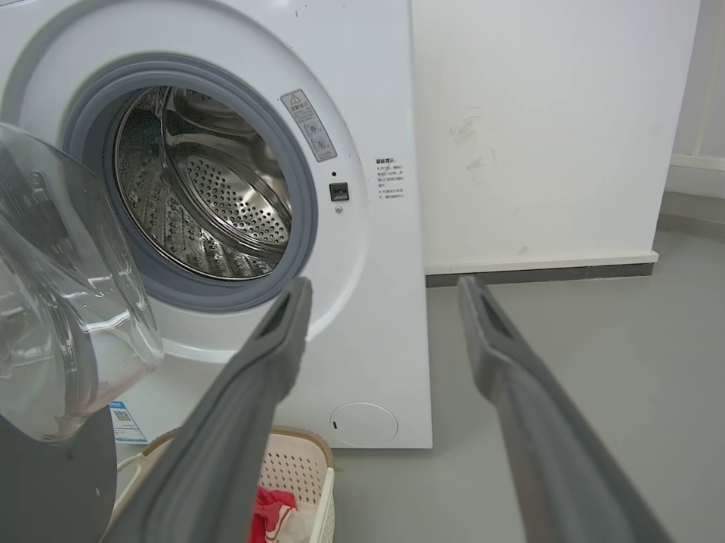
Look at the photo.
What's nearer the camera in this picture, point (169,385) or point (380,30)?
point (380,30)
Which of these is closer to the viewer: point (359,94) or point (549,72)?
point (359,94)
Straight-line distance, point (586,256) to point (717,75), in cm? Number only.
82
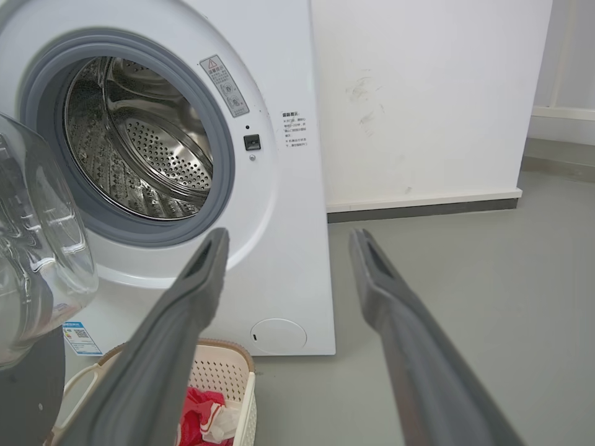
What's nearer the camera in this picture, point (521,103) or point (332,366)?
point (332,366)
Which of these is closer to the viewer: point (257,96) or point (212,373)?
point (257,96)
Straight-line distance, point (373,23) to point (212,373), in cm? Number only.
97
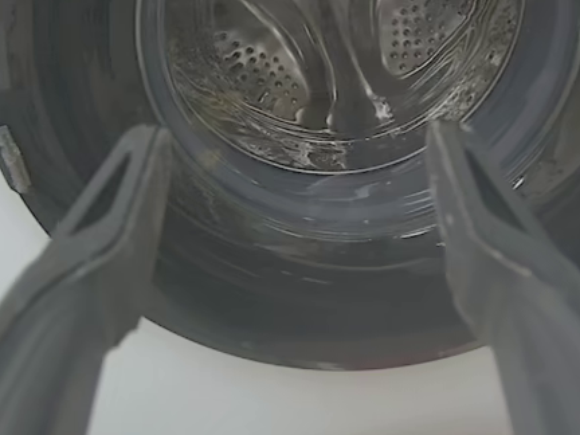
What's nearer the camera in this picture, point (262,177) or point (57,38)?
point (57,38)
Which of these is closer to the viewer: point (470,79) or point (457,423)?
point (470,79)
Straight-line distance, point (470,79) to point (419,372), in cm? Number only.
26
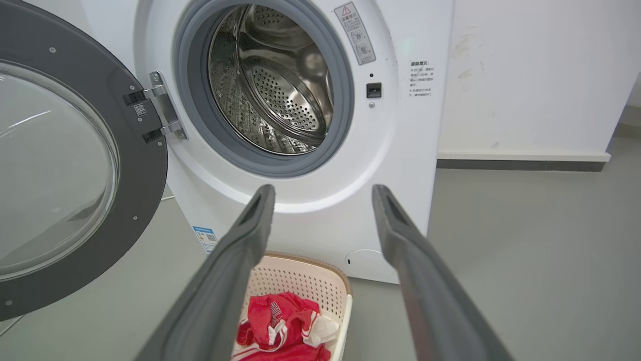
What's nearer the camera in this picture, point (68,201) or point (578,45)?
point (68,201)
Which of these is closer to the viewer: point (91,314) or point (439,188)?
point (91,314)
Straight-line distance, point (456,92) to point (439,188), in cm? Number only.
35
